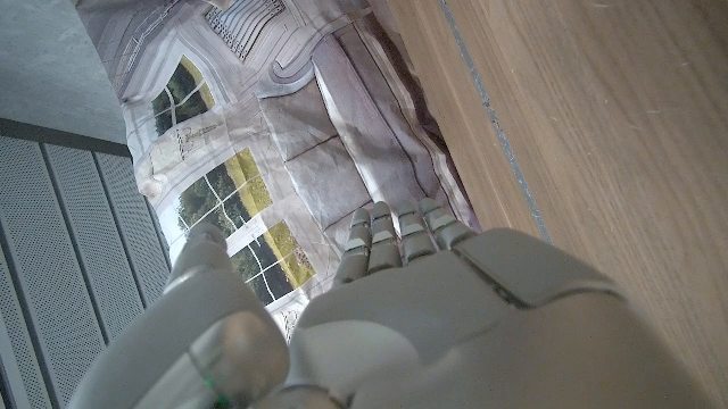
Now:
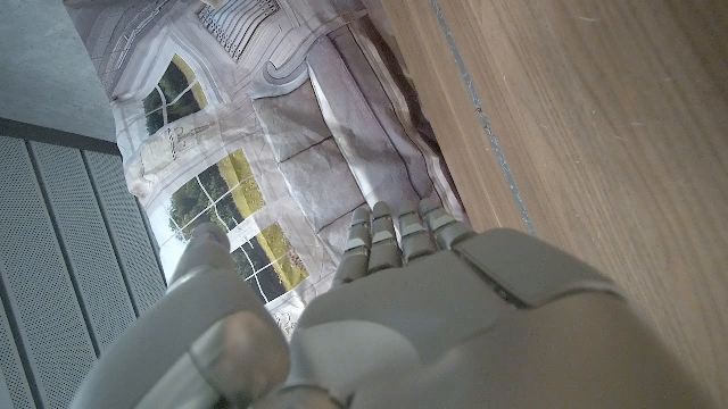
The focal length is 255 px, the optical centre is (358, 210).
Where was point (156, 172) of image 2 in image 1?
[165, 172]
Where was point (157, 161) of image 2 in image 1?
[166, 162]
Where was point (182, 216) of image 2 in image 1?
[191, 215]
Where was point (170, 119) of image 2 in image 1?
[178, 120]
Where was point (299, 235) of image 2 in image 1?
[306, 233]
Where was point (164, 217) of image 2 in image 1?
[173, 216]
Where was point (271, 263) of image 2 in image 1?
[278, 261]
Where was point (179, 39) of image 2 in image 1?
[187, 41]
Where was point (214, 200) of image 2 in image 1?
[222, 199]
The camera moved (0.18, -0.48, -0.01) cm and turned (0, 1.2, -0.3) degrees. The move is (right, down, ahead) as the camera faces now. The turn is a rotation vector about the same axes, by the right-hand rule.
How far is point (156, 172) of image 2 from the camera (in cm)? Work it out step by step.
Match in image 1: (165, 172)
Lens distortion: small
Corrected for the turn = (165, 172) rotated by (0, -1.2, 0.3) degrees = (157, 170)
Shift in y = 170 - 172 = -2 px, too small to triangulate
Estimated depth ≈ 64.4 cm
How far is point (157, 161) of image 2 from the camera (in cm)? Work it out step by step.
Match in image 1: (166, 162)
Lens distortion: small
Corrected for the turn = (166, 162) rotated by (0, -1.2, 0.3) degrees = (158, 160)
Shift in x = 158 - 157 = 1 px, too small to triangulate
Estimated depth ≈ 65.2 cm
